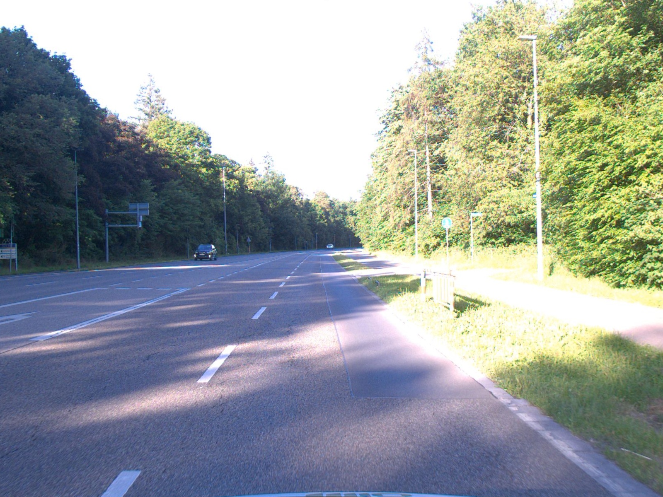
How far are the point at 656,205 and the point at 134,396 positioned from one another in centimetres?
1723

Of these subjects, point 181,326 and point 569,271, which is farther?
point 569,271

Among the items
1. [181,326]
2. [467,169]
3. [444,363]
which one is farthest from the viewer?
[467,169]

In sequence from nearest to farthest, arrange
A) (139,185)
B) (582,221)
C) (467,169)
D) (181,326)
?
1. (181,326)
2. (582,221)
3. (467,169)
4. (139,185)

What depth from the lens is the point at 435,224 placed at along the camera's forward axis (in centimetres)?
5118

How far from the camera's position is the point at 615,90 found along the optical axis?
24366 mm

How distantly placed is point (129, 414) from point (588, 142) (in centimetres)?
1732

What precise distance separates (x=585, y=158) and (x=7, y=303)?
59.1ft

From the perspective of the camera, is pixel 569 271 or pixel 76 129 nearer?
pixel 569 271

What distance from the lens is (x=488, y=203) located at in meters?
40.8

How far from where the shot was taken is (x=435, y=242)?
50.2m

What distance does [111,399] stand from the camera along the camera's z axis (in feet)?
22.2

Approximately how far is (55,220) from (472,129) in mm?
29940

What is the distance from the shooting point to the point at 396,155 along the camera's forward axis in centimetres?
6393

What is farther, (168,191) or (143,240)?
(168,191)

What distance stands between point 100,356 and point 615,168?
1540 centimetres

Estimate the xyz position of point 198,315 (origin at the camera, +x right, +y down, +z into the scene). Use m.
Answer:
(-3.04, 1.47, 15.31)

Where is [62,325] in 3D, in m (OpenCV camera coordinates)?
(-5.26, 1.44, 13.05)

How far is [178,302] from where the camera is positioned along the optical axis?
18790mm

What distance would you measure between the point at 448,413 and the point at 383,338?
16.9 feet

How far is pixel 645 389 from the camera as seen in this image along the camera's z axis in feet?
26.4

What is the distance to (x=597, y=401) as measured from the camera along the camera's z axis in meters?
6.81

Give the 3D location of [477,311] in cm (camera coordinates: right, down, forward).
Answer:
(339, 140, 1560)
